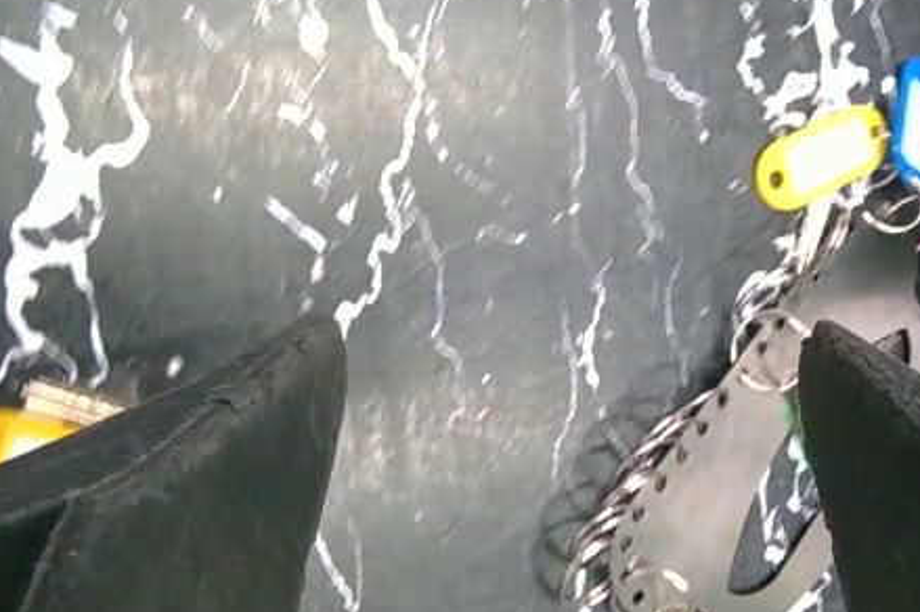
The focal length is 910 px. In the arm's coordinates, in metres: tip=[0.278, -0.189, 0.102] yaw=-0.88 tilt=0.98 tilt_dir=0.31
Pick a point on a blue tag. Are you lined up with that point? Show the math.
Blue tag: pixel (916, 120)
Going straight down, the gripper lands at: (404, 302)
Offset right in the image ≈ 0.170 m
Offset up in the image ≈ 0.054 m
Image right, in the arm's axes = (cos(yaw), sin(yaw)) = (cos(-0.88), sin(-0.88)) = (0.637, -0.771)
Image up, in the arm's axes = (-sin(yaw), cos(yaw)) = (0.771, 0.637)
Move = offset right × image right + offset up × image up = 0.170 × (0.637, -0.771) + 0.054 × (0.771, 0.637) = (0.150, -0.097) m
Target = tip + move = (0.278, -0.189) + (0.150, -0.097) = (0.428, -0.286) m
Length of the move = √(0.150² + (-0.097)²) = 0.179 m
Lined up (within 0.02 m)? 0.179 ≥ 0.02, so no
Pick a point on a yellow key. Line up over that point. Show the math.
Yellow key: pixel (818, 158)
Going straight down, the gripper lands at: (404, 302)
Offset right in the image ≈ 0.132 m
Offset up in the image ≈ 0.041 m
Image right, in the arm's axes = (cos(yaw), sin(yaw)) = (cos(-0.88), sin(-0.88)) = (0.637, -0.771)
Image up, in the arm's axes = (-sin(yaw), cos(yaw)) = (0.771, 0.637)
Move = offset right × image right + offset up × image up = 0.132 × (0.637, -0.771) + 0.041 × (0.771, 0.637) = (0.116, -0.076) m
Target = tip + move = (0.278, -0.189) + (0.116, -0.076) = (0.394, -0.265) m
Length of the move = √(0.116² + (-0.076)²) = 0.139 m
Lined up before the move (within 0.02 m)? 0.139 ≥ 0.02, so no
